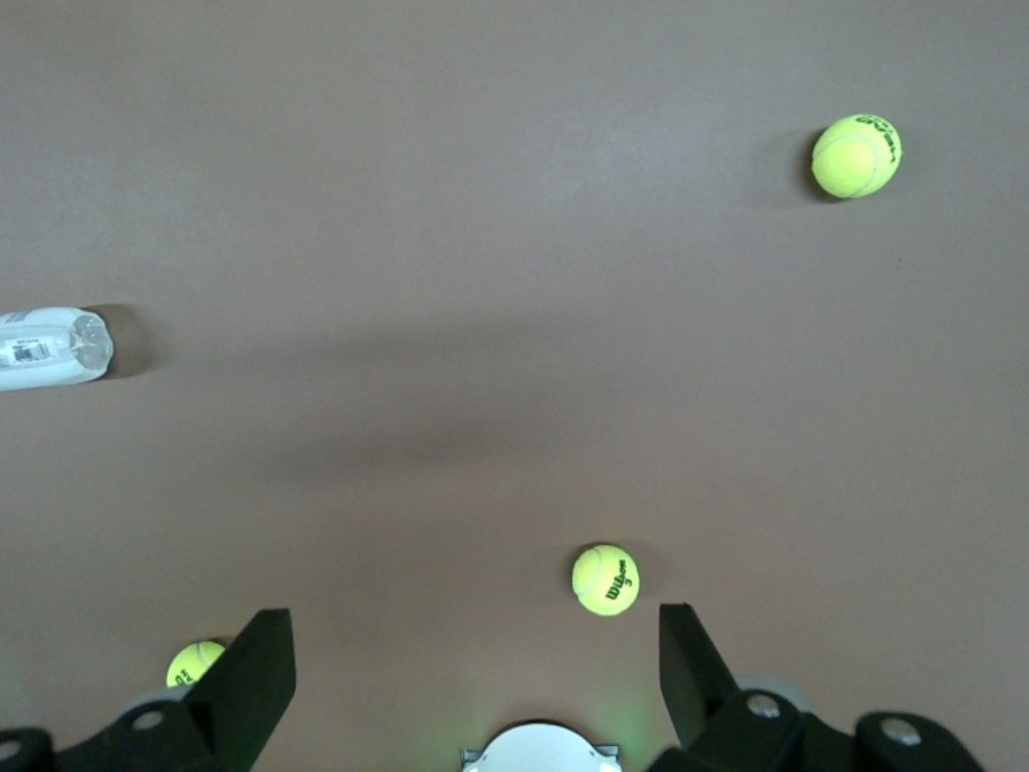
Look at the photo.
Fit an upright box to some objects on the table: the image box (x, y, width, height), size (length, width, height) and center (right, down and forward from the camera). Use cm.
- yellow tennis ball: [812, 114, 90, 85], [6.2, 6.1, 5.3], [28.1, -19.1, 51.8] cm
- yellow tennis ball: [572, 545, 68, 71], [6.5, 5.5, 4.8], [9.1, 19.3, 63.0] cm

